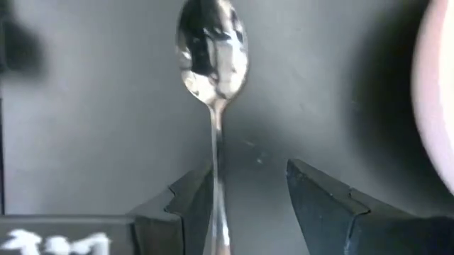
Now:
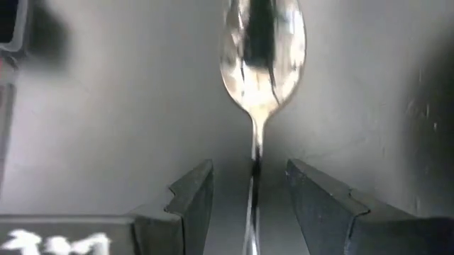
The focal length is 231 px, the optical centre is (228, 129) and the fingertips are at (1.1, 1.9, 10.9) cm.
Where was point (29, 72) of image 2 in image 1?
[11, 85]
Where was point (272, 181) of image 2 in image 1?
[234, 163]
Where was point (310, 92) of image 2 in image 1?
[258, 83]
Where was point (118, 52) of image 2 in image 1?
[88, 59]
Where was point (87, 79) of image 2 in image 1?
[64, 86]
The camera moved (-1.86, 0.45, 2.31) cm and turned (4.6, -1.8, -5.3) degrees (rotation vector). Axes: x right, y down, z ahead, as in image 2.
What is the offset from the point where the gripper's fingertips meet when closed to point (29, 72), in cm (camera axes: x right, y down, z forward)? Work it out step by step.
In image 1: (11, 85)
Lens distortion: small
Without the rotation = (11, 85) rotated by (-4.6, 1.8, 5.3) degrees = (31, 86)
Shift in y = 86 - 72 = 14 px
Pixels from centre = 86 - 129 = -43 px
Depth = (focal length * move down - pixels from centre * move ahead) / shift = (231 * 0.45 - (-43) * 2.31) / 14 = (103.95 - (-99.33)) / 14 = 203.28 / 14 = 14.5 cm
Right of the camera ~ -12.7 cm
Down from the camera ~ -3.6 cm
Offset = (right, down, depth) - fingertips = (-12.7, -3.6, 14.5) - (1.1, 1.9, 10.9) = (-13.8, -5.5, 3.6) cm
Would the fingertips close on that exact spot? no
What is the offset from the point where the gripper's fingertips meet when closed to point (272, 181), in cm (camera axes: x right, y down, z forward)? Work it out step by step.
In image 1: (234, 163)
Lens distortion: small
Without the rotation = (234, 163) rotated by (-4.6, 1.8, 5.3) degrees = (237, 183)
Shift in x = 237 - 272 = -35 px
Pixels from centre = 237 - 228 = 9 px
Depth = (focal length * move right - pixels from centre * move ahead) / shift = (231 * (-1.86) - 9 * 2.31) / (-35) = (-429.66 - 20.79) / (-35) = -450.45 / (-35) = 12.9 cm
Right of the camera = (x - centre x) * depth / focal length = (272 - 228) * 12.9 / 231 = 2.5 cm
Down from the camera = (y - centre y) * depth / focal length = (181 - 129) * 12.9 / 231 = 2.9 cm
Offset = (right, down, depth) - fingertips = (2.5, 2.9, 12.9) - (1.1, 1.9, 10.9) = (1.4, 1.0, 2.0) cm
Would the fingertips close on that exact spot? maybe
